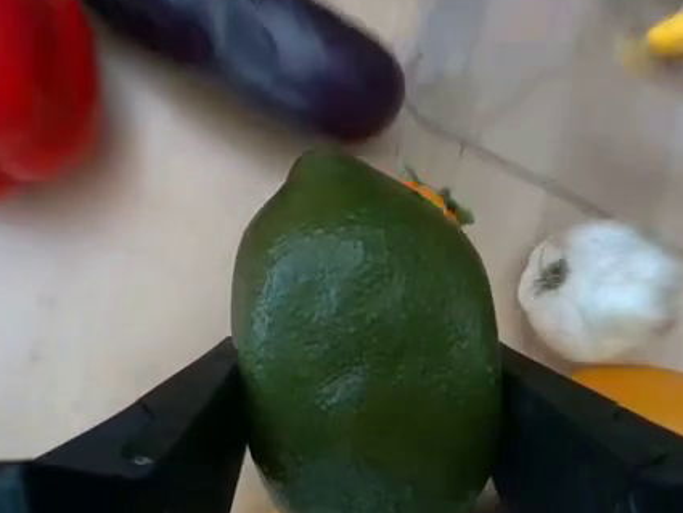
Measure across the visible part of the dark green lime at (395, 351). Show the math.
Physical size ≈ 4.3 cm
Edge pixels: (238, 351), (500, 351)
Size in pixels = 500 - 238 = 262 px
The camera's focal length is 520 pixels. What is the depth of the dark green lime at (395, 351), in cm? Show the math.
Depth = focal length × physical size / size in pixels = 520 × 4.3 / 262 = 8.5 cm
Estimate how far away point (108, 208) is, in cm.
17.7
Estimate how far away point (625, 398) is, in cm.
15.1
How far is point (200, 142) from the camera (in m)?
0.18
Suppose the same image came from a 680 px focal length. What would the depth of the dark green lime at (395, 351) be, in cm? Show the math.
Depth = focal length × physical size / size in pixels = 680 × 4.3 / 262 = 11.2 cm
